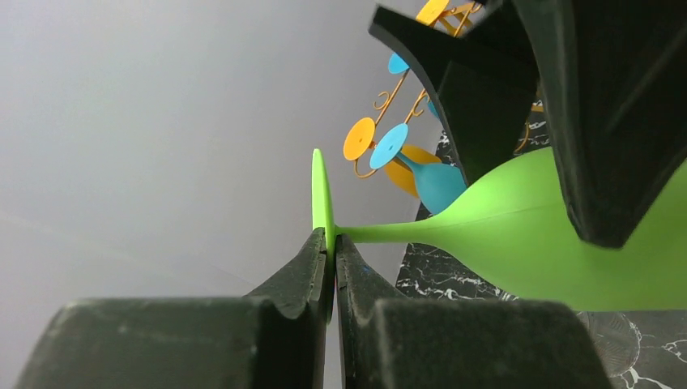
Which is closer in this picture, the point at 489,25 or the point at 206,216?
the point at 489,25

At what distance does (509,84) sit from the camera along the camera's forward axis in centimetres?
19.0

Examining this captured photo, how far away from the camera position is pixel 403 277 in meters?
0.857

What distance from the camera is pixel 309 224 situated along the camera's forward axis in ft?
2.585

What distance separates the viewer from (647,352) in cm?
42.2

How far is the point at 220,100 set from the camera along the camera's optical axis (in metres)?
0.724

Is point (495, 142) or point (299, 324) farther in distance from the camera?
point (495, 142)

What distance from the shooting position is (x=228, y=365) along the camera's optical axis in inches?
1.20

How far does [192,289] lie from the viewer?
0.668 metres

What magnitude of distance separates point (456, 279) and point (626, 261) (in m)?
0.622

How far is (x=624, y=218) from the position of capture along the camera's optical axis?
10.7cm

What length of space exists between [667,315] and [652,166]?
468mm

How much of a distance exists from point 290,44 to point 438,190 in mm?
532

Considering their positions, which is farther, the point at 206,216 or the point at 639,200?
the point at 206,216

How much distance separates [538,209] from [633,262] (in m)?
0.039

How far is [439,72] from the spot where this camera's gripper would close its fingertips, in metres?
0.110

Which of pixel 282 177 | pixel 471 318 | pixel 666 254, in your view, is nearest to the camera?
pixel 471 318

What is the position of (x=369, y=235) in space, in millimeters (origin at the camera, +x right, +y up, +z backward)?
(14, -16, -151)

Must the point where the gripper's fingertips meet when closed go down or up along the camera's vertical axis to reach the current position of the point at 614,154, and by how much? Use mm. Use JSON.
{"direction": "up", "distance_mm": 31}

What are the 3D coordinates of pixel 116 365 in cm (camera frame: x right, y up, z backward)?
(-1.9, -1.5, -3.0)

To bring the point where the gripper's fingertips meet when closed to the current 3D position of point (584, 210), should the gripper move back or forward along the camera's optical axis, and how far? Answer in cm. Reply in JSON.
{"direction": "back", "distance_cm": 4.0}

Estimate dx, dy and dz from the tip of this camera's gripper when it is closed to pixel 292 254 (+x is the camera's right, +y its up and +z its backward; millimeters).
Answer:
(-94, -105, -616)

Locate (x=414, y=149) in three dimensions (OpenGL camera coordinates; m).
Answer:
(0.135, 0.084, -0.610)

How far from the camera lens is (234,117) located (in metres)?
0.734

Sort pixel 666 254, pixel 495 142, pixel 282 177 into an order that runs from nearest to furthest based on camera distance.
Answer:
pixel 666 254
pixel 495 142
pixel 282 177

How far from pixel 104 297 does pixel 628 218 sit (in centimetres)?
72.1

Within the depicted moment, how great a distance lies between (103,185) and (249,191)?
0.260 meters
